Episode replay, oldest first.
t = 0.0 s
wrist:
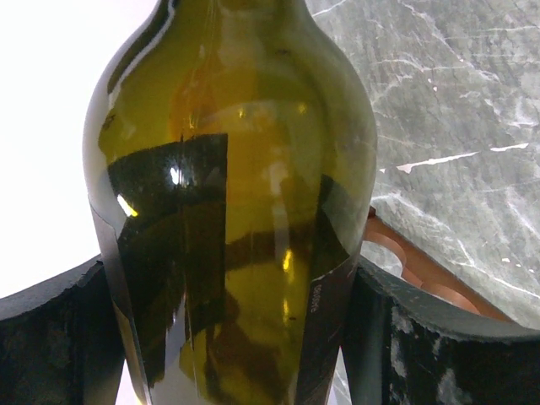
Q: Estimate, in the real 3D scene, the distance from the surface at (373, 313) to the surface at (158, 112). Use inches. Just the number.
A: 2.9
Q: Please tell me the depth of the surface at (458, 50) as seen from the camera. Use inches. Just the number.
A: 13.1
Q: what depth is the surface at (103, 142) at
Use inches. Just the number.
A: 2.8
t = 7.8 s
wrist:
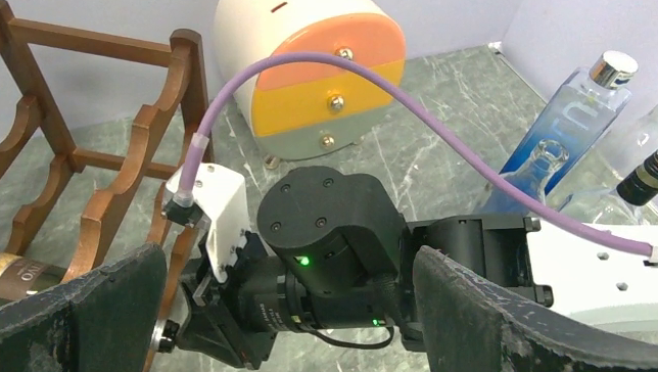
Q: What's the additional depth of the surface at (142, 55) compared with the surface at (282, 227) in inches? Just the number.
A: 8.5
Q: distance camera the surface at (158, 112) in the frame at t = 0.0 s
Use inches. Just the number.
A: 2.6
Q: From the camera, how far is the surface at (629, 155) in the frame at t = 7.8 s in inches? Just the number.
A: 22.4
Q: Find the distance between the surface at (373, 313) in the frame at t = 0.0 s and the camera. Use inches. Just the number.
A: 3.9
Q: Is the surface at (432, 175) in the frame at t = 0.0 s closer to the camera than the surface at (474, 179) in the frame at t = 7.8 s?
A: Yep.
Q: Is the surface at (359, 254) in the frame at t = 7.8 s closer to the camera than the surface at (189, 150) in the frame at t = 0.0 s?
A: Nope.
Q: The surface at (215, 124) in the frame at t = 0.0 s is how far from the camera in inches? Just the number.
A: 2.6
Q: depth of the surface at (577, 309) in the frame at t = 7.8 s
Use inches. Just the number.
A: 9.2
